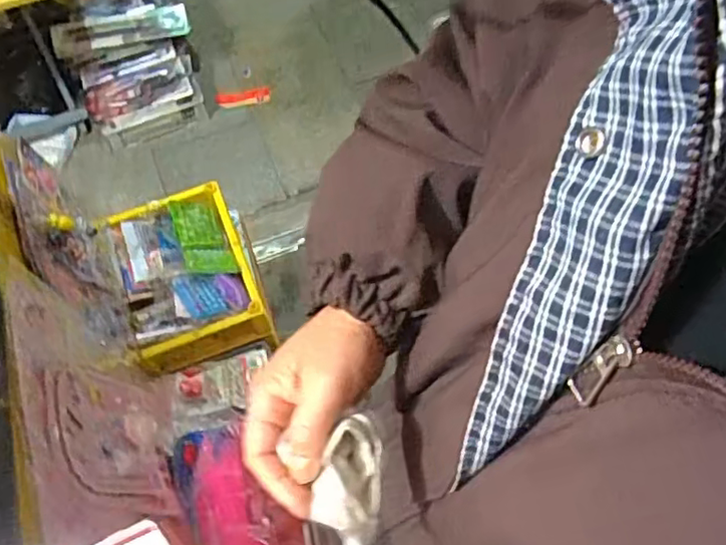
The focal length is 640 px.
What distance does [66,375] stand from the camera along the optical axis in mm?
694

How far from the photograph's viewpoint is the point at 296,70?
1.926 meters

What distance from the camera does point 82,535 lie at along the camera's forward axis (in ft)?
2.343

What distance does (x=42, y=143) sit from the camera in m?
1.785

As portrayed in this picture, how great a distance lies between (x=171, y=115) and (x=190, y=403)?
940 millimetres

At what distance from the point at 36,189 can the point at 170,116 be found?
93.5 cm

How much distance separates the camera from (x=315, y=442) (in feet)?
1.151

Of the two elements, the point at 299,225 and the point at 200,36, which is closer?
the point at 299,225

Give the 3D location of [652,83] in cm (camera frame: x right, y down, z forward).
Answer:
(8.6, -5.6, 19.0)

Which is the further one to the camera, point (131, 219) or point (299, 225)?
point (299, 225)

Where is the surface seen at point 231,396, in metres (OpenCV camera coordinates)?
(-0.223, 0.211, 1.090)

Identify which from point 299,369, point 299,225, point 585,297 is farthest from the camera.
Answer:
point 299,225

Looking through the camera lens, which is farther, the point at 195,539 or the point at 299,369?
the point at 195,539

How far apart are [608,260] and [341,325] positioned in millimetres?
191

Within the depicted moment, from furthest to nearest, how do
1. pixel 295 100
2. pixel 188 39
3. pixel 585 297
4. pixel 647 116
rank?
1. pixel 295 100
2. pixel 188 39
3. pixel 585 297
4. pixel 647 116

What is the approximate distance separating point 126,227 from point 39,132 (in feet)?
2.713

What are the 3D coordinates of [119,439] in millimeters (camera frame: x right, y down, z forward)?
(-283, 194, 750)

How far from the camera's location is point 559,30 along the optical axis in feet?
0.954

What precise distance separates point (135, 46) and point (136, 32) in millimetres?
36

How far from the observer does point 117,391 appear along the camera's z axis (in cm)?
77.9

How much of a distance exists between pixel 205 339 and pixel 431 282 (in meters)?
0.769

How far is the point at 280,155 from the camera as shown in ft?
6.356

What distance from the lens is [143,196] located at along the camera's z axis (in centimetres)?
179.1
